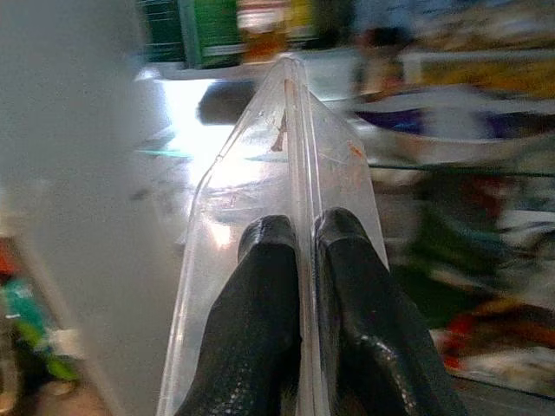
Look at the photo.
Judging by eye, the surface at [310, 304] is 8 centimetres from the camera.
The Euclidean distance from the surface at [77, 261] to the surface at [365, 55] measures 37 centimetres.
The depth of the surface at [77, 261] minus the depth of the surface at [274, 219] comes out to 22 centimetres.
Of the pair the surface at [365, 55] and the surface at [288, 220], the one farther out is the surface at [365, 55].
